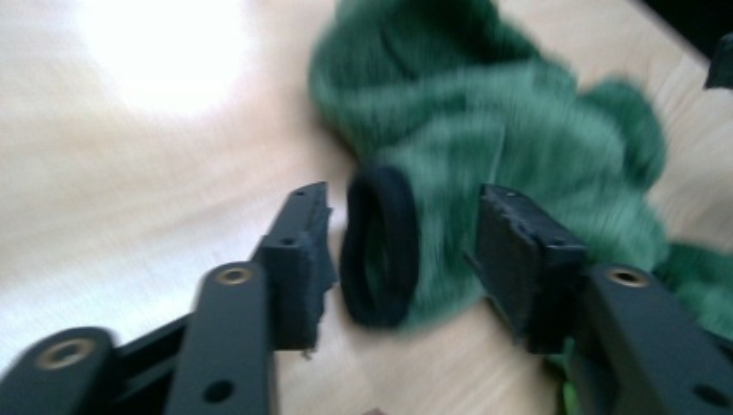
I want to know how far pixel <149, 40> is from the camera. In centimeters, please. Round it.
15

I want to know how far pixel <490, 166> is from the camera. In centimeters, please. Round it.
14

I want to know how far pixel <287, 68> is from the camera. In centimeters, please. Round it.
17

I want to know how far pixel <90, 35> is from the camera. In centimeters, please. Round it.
14

